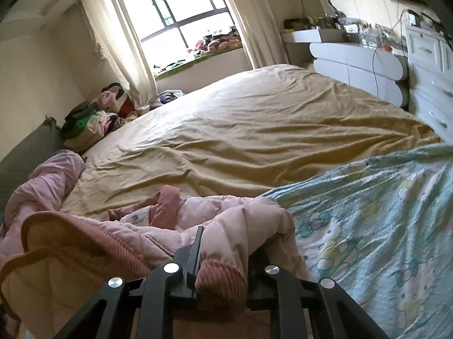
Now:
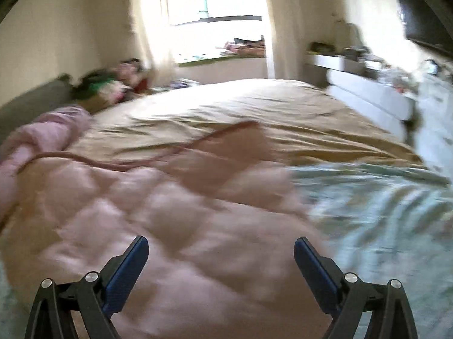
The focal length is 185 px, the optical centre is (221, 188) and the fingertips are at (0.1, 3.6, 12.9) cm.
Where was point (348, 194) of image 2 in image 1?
[359, 206]
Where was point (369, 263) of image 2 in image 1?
[386, 289]
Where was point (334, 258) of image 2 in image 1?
[349, 291]
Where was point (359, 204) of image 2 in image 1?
[372, 215]
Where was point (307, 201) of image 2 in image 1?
[315, 226]
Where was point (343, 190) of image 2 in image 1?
[353, 202]
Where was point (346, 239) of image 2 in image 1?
[362, 264]
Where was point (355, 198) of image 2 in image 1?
[367, 208]
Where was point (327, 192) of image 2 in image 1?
[335, 209]
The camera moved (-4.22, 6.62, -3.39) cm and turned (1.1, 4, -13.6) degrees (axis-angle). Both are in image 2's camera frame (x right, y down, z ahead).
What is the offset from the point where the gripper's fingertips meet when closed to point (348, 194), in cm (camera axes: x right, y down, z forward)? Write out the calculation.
In image 1: (359, 206)
Lens distortion: too large to triangulate
Depth ~ 26.6 cm
Right of the camera ~ 22.1 cm
Down from the camera ~ 1.1 cm
From the fingertips = (right, down, depth) - fingertips = (22.1, 1.1, 26.6) - (0.1, 3.6, 12.9) = (22.0, -2.5, 13.7) cm
Would closing now pinch that exact spot? no
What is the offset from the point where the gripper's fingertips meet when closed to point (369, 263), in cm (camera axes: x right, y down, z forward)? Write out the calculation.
In image 1: (386, 289)
Lens distortion: too large to triangulate
Depth ~ 17.2 cm
Right of the camera ~ 19.8 cm
Down from the camera ~ 10.1 cm
From the fingertips = (right, down, depth) - fingertips = (19.8, 10.1, 17.2) - (0.1, 3.6, 12.9) = (19.7, 6.5, 4.3) cm
Would closing now pinch that exact spot? no
